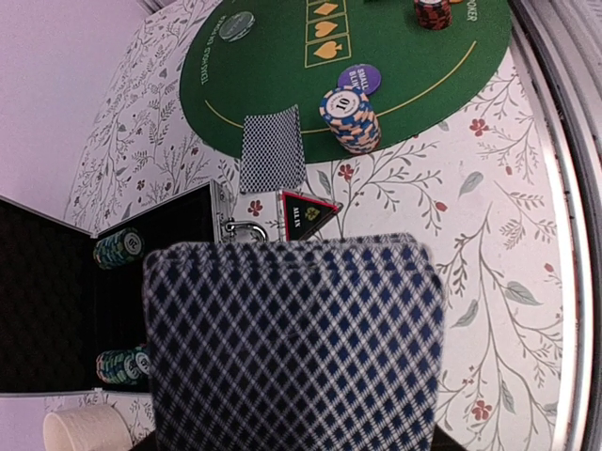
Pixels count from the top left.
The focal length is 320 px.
Which has more distance from the camera: pixel (220, 201) or pixel (572, 297)? pixel (220, 201)
Relative to the camera, is pixel (441, 51) nearer than pixel (156, 94)? yes
Let me know whether pixel (142, 354) is farther from the camera than 8 inches. yes
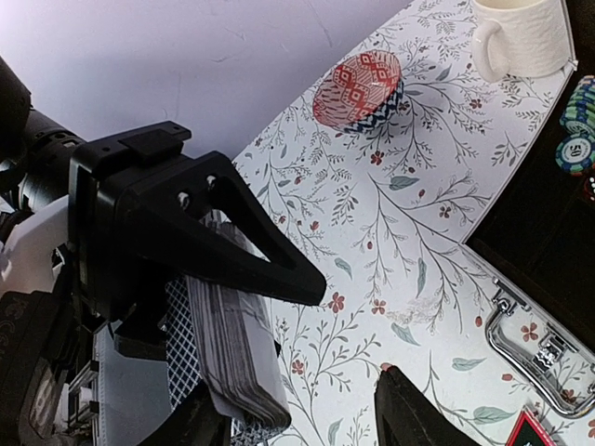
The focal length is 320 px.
Which has more distance from the camera: pixel (520, 242) or pixel (29, 249)? pixel (520, 242)
Let me know whether pixel (419, 203) is farther from the camera than 23 inches. no
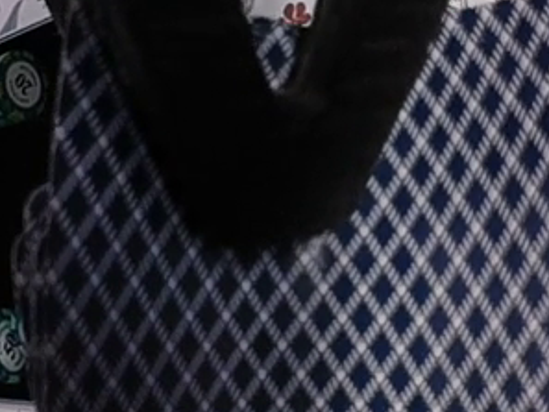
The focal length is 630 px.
Let me know whether pixel (344, 115) is farther from the camera than 5 inches. no
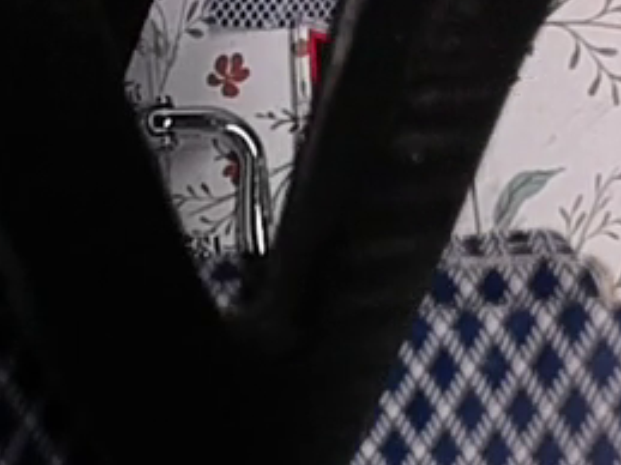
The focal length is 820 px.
Let me know whether pixel (497, 171) is farther from the camera than 6 inches. yes
